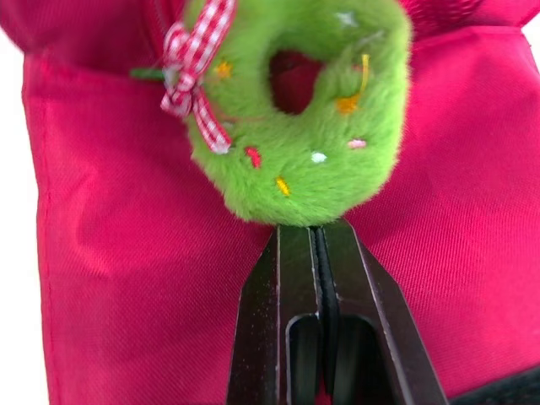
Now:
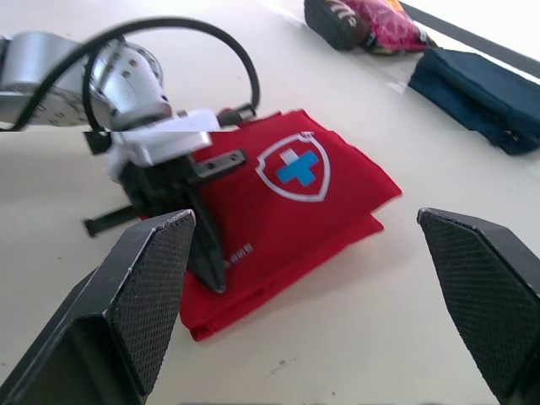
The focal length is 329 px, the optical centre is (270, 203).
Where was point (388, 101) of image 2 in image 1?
out of view
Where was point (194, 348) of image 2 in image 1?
out of view
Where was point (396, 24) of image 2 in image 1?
out of view
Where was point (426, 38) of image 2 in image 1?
out of view
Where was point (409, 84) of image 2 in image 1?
out of view
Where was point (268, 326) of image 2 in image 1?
out of view
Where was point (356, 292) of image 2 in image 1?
out of view
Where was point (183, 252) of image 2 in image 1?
on the gripper
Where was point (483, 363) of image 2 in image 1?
on the gripper
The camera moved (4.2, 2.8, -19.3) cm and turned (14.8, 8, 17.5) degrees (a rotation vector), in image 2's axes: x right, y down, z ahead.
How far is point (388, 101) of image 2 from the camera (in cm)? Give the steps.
In image 1: out of view, so can't triangulate
Depth ≈ 48.7 cm
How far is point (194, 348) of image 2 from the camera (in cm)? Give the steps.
In image 1: out of view, so can't triangulate
Depth ≈ 22.1 cm
